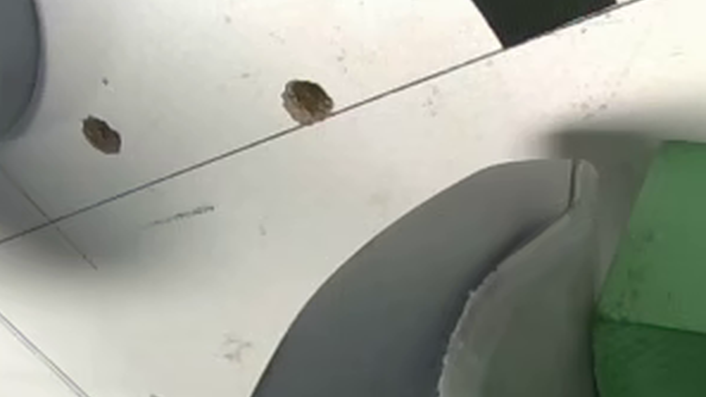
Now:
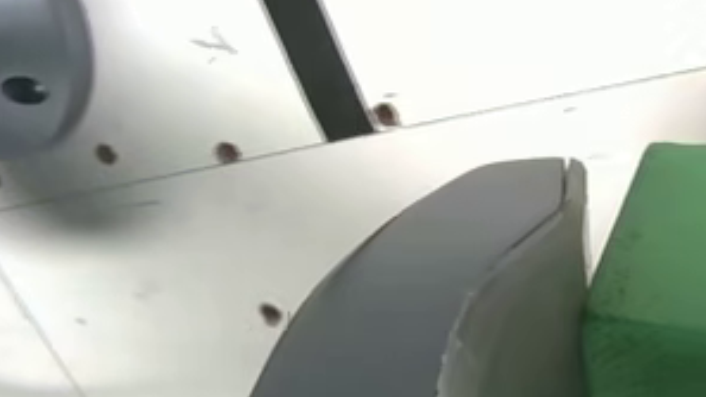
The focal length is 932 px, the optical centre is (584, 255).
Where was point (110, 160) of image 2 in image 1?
[112, 145]
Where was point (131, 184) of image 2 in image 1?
[161, 181]
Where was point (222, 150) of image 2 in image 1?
[299, 98]
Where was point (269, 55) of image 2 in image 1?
out of view
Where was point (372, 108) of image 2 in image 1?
out of view
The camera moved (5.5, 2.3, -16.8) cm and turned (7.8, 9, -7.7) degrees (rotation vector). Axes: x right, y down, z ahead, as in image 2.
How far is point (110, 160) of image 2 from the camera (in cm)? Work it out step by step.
In image 1: (112, 145)
Lens distortion: small
Without the rotation = (112, 145) rotated by (-7.8, -9, 7.7) degrees = (-69, 190)
Parallax in x = -69 - 110 = -179 px
Pixels from centre = -69 - 584 = -653 px
Depth = (focal length * move right - pixels from centre * move ahead) / parallax = (932 * 5.5 - (-653) * (-16.8)) / (-179) = (5126 - 10970.4) / (-179) = -5844.4 / (-179) = 32.7 cm
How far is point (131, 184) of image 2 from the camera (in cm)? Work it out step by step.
In image 1: (161, 181)
Lens distortion: small
Without the rotation = (161, 181) rotated by (-7.8, -9, 7.7) degrees = (-21, 236)
Parallax in x = -21 - 131 = -152 px
Pixels from centre = -21 - 584 = -605 px
Depth = (focal length * move right - pixels from centre * move ahead) / parallax = (932 * 5.5 - (-605) * (-16.8)) / (-152) = (5126 - 10164) / (-152) = -5038 / (-152) = 33.1 cm
